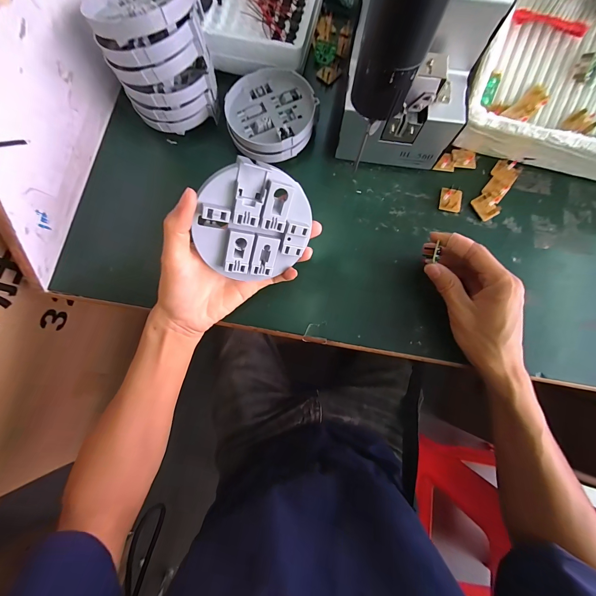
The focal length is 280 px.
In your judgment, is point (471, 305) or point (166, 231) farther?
point (471, 305)

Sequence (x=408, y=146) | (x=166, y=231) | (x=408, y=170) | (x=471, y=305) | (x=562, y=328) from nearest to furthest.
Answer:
(x=166, y=231) → (x=471, y=305) → (x=408, y=146) → (x=408, y=170) → (x=562, y=328)

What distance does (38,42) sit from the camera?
26.1cm

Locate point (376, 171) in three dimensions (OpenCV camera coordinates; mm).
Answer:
(100, -161, 351)

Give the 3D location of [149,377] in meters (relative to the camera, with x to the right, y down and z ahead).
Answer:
(-0.149, 0.079, 0.276)

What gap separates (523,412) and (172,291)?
341 mm

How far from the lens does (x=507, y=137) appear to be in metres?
0.300

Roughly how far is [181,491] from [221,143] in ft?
3.249

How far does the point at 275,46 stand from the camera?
13.13 inches

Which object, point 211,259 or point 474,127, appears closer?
point 211,259

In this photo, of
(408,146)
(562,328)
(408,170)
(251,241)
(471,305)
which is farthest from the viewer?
(562,328)

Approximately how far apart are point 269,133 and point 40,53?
22.5cm

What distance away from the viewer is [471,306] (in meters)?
0.267

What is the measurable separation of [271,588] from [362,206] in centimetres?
37.2

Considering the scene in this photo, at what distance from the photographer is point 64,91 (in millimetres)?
295

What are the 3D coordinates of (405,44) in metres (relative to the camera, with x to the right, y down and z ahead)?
(0.053, -0.125, 0.136)

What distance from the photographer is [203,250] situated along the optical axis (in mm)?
239

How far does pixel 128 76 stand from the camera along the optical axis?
292 millimetres

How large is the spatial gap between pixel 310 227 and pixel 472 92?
8.72 inches

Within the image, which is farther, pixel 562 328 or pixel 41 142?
pixel 562 328

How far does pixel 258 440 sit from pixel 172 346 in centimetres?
26.9

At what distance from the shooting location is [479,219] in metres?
0.337

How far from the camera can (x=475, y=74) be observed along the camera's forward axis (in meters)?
0.276
